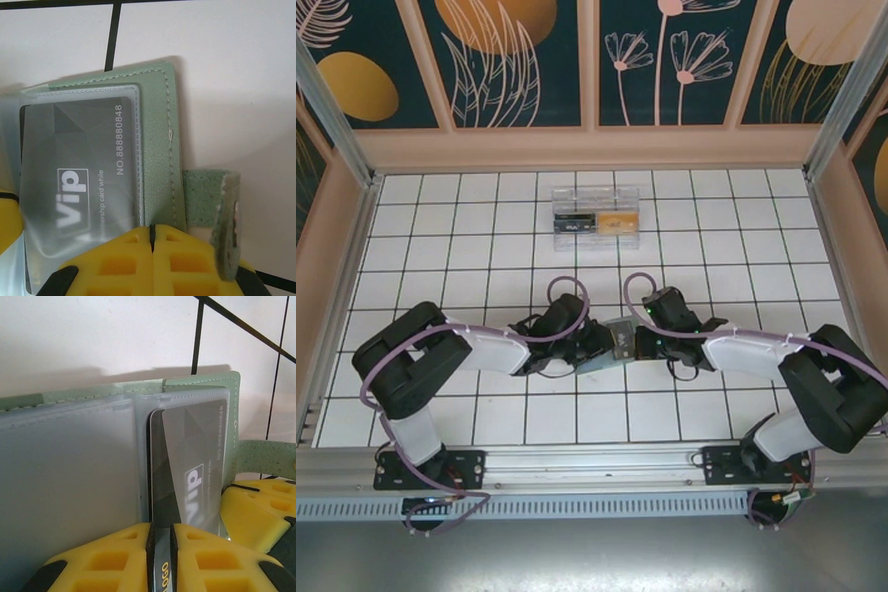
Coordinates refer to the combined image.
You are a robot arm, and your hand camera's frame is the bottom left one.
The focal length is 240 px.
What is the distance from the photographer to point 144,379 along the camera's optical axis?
0.090 metres

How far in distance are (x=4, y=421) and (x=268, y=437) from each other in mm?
178

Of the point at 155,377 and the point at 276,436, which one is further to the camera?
the point at 276,436

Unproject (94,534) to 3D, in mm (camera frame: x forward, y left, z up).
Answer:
(78, 17, -29)

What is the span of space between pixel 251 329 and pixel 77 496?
0.438ft

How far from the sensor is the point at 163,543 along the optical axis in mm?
98

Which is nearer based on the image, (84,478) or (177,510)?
(84,478)

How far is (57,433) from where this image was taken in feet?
0.210

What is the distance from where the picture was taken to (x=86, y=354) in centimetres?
7.4

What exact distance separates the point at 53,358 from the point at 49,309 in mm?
12

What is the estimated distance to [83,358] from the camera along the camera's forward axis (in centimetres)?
7.3

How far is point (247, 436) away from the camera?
15.8 cm

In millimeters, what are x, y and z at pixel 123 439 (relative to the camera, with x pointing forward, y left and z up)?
(78, 8, 1)

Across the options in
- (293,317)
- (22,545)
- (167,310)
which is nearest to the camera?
(22,545)

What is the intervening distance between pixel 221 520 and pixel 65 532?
0.309 feet

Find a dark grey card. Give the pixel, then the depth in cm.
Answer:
(195, 458), 10.3 cm

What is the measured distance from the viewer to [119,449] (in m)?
0.078

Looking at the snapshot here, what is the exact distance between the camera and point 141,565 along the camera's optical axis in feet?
0.208
